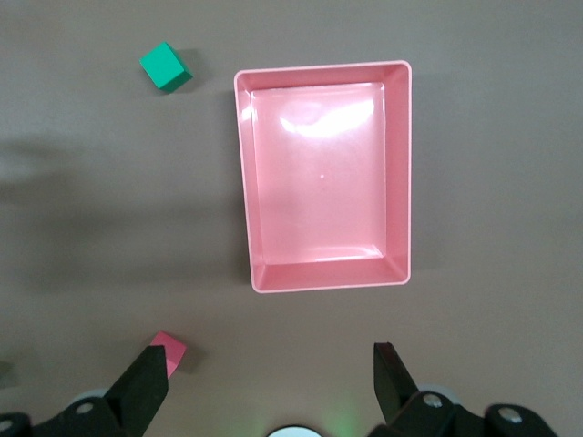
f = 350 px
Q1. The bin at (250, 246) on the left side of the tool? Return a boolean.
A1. true

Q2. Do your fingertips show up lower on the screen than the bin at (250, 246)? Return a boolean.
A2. True.

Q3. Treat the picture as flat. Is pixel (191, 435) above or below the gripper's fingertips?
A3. In the picture, pixel (191, 435) is below the gripper's fingertips.

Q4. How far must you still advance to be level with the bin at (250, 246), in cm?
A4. The bin at (250, 246) is 37.2 centimetres ahead.

